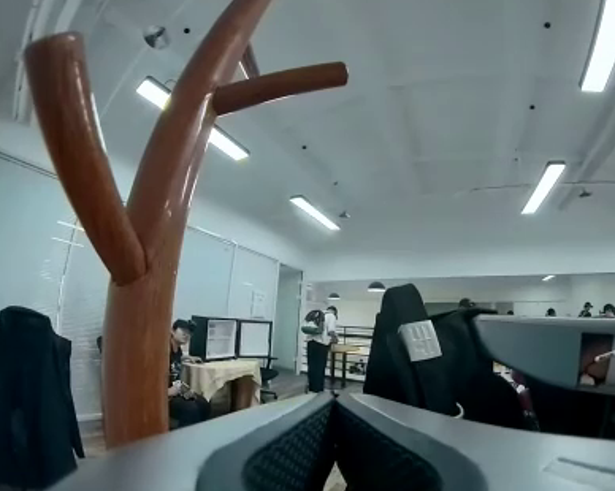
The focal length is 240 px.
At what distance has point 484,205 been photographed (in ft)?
13.16

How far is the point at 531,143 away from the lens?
2.44m

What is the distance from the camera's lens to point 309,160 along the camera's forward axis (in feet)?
12.48

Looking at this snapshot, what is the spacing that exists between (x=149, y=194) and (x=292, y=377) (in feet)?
16.79

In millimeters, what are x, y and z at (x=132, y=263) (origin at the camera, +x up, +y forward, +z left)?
(-6, 93, 75)

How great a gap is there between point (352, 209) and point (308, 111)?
263.0 cm

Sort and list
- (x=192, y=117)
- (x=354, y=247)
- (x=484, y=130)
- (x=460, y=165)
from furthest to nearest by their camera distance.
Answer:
(x=354, y=247) → (x=460, y=165) → (x=484, y=130) → (x=192, y=117)

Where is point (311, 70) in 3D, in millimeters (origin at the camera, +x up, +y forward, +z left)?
(116, 144, 0)

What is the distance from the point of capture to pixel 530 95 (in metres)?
1.86

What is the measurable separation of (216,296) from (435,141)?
12.579 ft

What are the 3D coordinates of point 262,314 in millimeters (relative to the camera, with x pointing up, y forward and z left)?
(-1223, 4168, 829)

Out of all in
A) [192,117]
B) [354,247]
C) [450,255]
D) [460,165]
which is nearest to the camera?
[192,117]

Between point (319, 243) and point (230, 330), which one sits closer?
point (230, 330)

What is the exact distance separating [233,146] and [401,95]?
194.1cm

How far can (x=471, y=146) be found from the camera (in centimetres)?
288.9

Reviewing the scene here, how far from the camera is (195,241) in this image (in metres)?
3.23

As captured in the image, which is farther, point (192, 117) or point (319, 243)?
point (319, 243)

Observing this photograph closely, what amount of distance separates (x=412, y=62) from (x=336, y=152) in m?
1.72

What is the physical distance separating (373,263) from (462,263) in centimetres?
177.4

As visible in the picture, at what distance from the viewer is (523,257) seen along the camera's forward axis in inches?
136.71

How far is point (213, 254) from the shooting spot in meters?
3.45

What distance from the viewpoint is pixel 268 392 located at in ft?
10.74

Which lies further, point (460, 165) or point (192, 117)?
point (460, 165)
